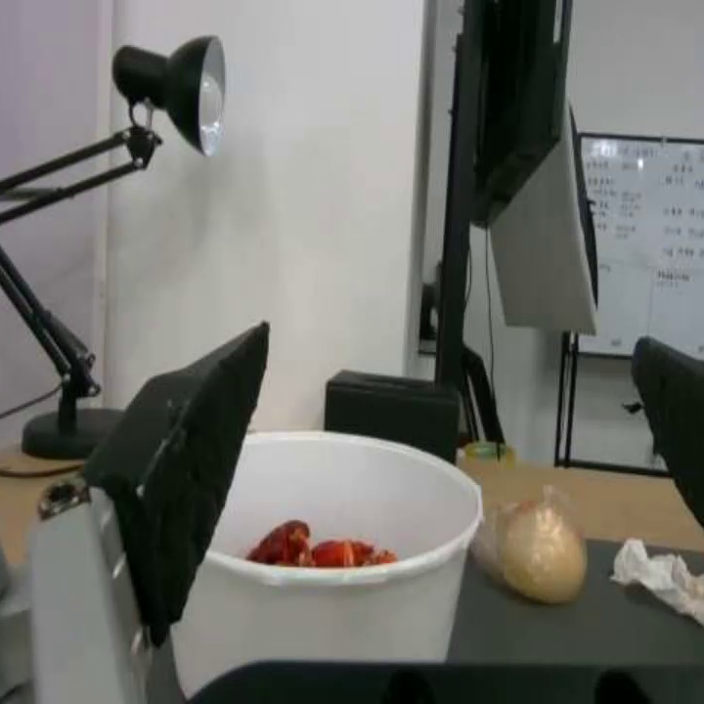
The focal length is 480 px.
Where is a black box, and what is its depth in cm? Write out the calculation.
Pixel: (411, 412)
Endpoints: (326, 392), (456, 426)
Size in the image = sqrt((456 - 326)**2 + (426 - 392)**2) = 134 px
True size ~ 19.5 cm
Depth = focal length * true size / size in the image = 480 * 19.5 / 134 = 69.9 cm
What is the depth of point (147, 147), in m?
0.66
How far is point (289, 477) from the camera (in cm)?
43.0
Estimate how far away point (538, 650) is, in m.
0.36
